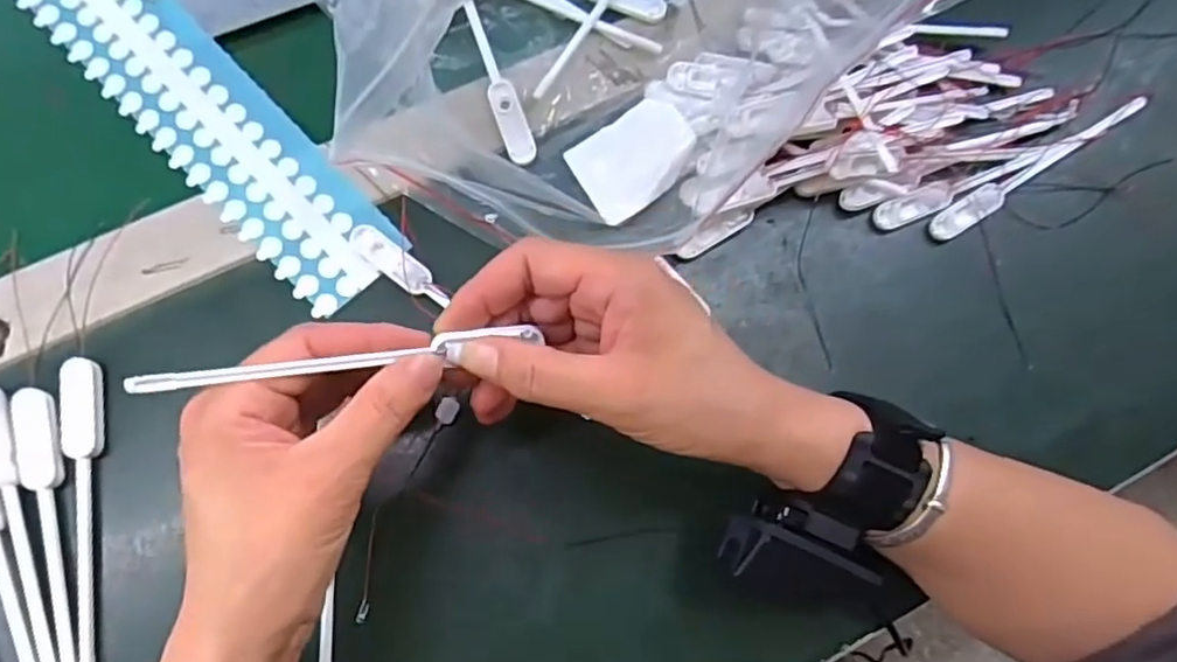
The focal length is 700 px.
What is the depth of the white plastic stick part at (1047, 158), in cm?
37.9
